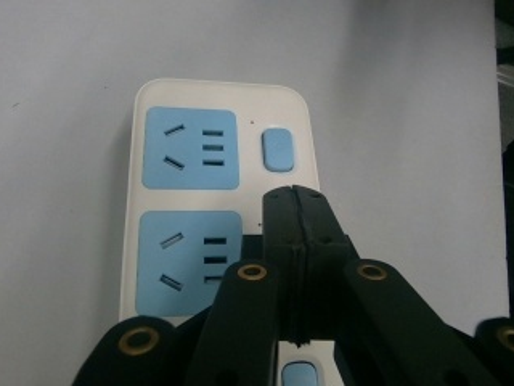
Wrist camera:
Give me the width of the blue button @ [278, 145], please. (in inches)
0.5 inches
Calculate the distance from the power strip @ [222, 140] to the blue button @ [278, 145].
(A) 0.9 inches
(B) 1.4 inches
A
